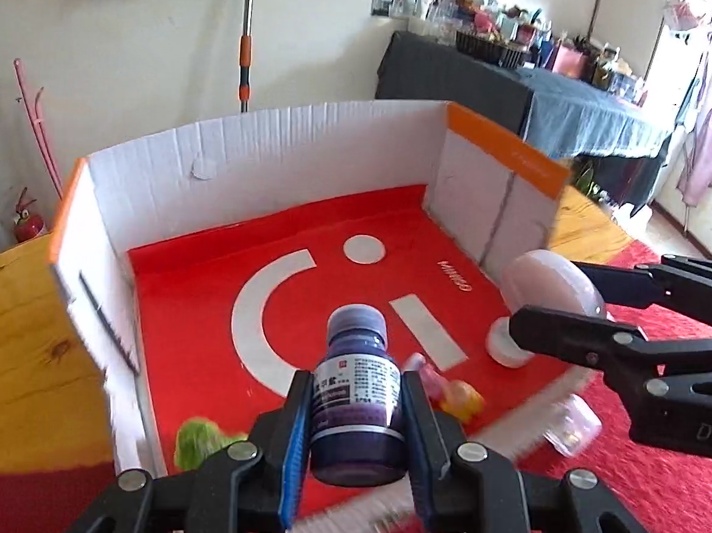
**Which 3D move takes the purple bottle located at [359, 395] to the open cardboard box located at [295, 152], stated as camera left/right, up/down and forward/back distances?
A) 48 millimeters to the left, then 132 millimeters down, then 165 millimeters forward
B) 48 millimeters to the right, then 132 millimeters down, then 165 millimeters forward
C) 48 millimeters to the left, then 132 millimeters up, then 165 millimeters forward
D) 48 millimeters to the right, then 132 millimeters up, then 165 millimeters forward**
C)

**I'm curious, is the purple bottle narrower than 40 millimeters?
A) Yes
B) No**
A)

